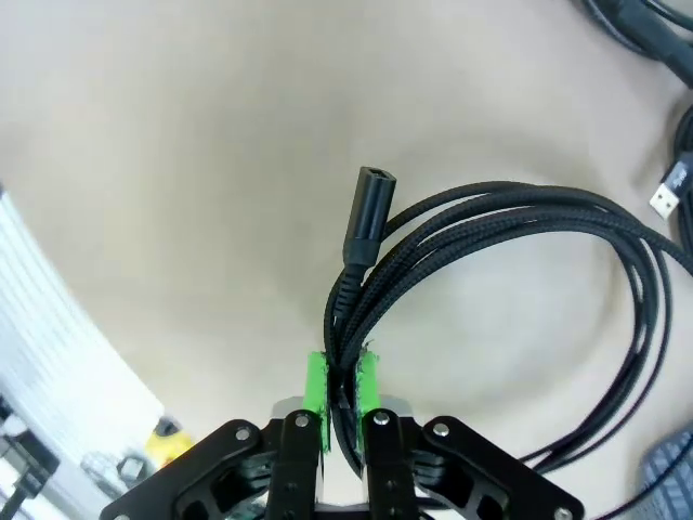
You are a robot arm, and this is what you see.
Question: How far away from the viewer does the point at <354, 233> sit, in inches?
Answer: 5.0 inches.

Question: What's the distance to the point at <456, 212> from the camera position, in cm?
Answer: 12.9 centimetres.

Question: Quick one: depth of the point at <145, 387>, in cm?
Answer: 23.4 centimetres.

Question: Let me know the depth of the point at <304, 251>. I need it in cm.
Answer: 18.2 centimetres.

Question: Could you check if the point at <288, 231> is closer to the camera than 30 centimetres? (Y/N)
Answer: Y.

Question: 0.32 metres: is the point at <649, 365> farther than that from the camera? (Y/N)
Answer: N.

